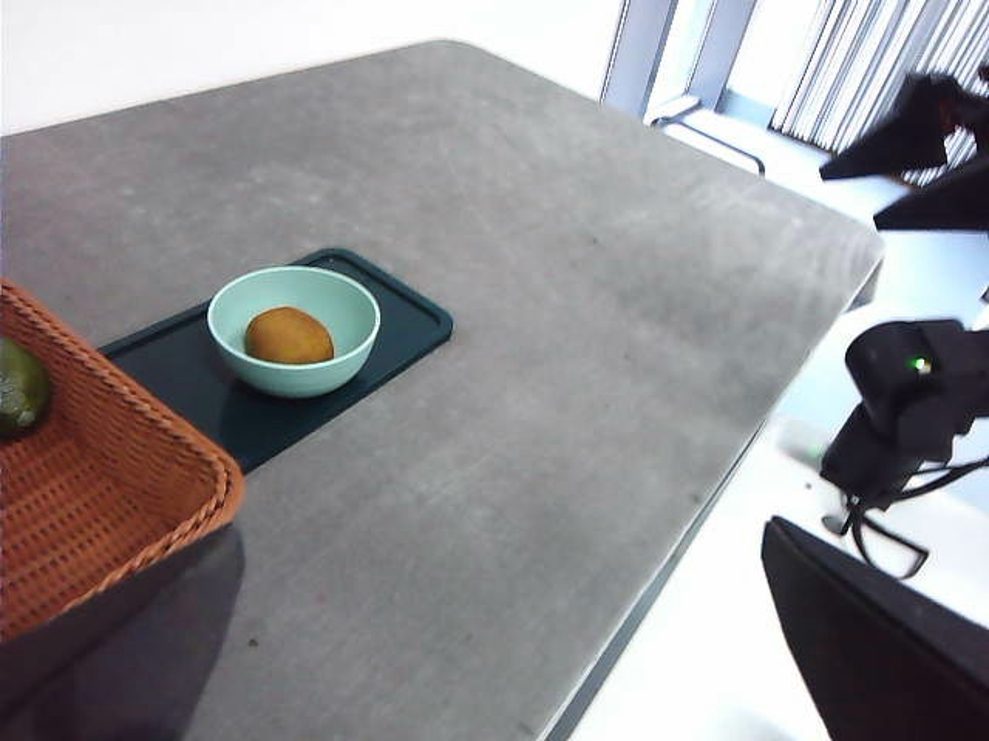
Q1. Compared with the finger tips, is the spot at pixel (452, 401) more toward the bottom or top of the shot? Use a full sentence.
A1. The spot at pixel (452, 401) is closer to the top edge than the finger tips.

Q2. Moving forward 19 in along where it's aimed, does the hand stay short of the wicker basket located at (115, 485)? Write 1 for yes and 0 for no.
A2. 0

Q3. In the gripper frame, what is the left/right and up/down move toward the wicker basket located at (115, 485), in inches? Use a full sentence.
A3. The alignment correction needed for the wicker basket located at (115, 485) in the end effector's frame is 9.7 in left and 5.9 in down.

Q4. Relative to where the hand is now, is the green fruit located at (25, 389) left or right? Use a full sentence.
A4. With the gripper as reference, the green fruit located at (25, 389) sits to the left.

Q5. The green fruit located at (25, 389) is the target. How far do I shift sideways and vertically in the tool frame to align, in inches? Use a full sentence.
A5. Aligning the claw with the green fruit located at (25, 389) in the end effector's frame takes 11.6 in left and 3.6 in down.

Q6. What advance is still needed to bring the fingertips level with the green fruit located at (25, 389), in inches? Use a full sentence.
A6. The gripper's remaining advance to be level with the green fruit located at (25, 389) is 11.6 in.

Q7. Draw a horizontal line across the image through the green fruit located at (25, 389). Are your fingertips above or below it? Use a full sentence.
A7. The fingertips appear below the green fruit located at (25, 389) in the image.

